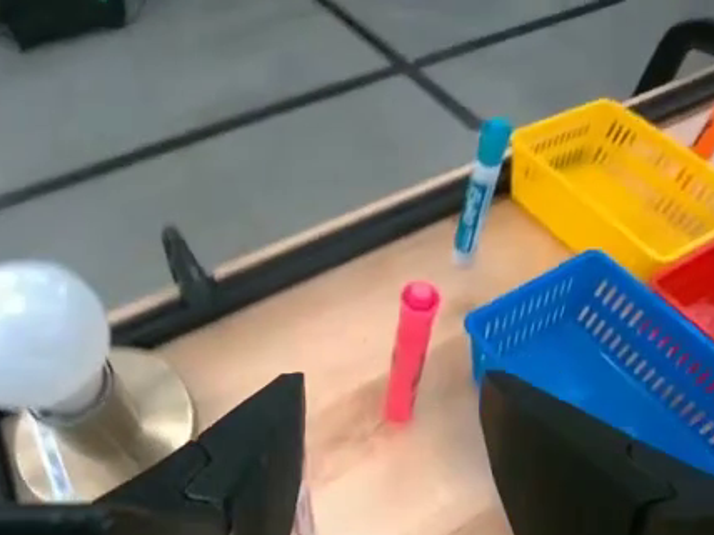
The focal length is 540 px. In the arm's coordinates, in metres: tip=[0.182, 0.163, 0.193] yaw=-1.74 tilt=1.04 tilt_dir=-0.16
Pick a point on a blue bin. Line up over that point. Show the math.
Blue bin: pixel (584, 334)
Where the gripper would land: below the image
Offset right in the image ≈ 0.146 m
Offset up in the image ≈ 0.164 m
Image right, in the arm's axes = (cos(yaw), sin(yaw)) = (cos(-1.74), sin(-1.74)) = (-0.168, -0.986)
Image up, in the arm's axes = (-sin(yaw), cos(yaw)) = (0.986, -0.168)
Move = offset right × image right + offset up × image up = 0.146 × (-0.168, -0.986) + 0.164 × (0.986, -0.168) = (0.137, -0.172) m
Target = tip + move = (0.182, 0.163) + (0.137, -0.172) = (0.319, -0.009) m
Distance to move = √(0.137² + (-0.172)²) = 0.220 m
Lined up already (within 0.02 m)? 0.220 ≥ 0.02, so no
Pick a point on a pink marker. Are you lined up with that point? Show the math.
Pink marker: pixel (417, 294)
Where the gripper would land: below the image
Offset right in the image ≈ 0.019 m
Offset up in the image ≈ 0.102 m
Image right, in the arm's axes = (cos(yaw), sin(yaw)) = (cos(-1.74), sin(-1.74)) = (-0.168, -0.986)
Image up, in the arm's axes = (-sin(yaw), cos(yaw)) = (0.986, -0.168)
Move = offset right × image right + offset up × image up = 0.019 × (-0.168, -0.986) + 0.102 × (0.986, -0.168) = (0.097, -0.036) m
Target = tip + move = (0.182, 0.163) + (0.097, -0.036) = (0.279, 0.127) m
Distance to move = √(0.097² + (-0.036)²) = 0.103 m
Lined up (within 0.02 m)? 0.103 ≥ 0.02, so no
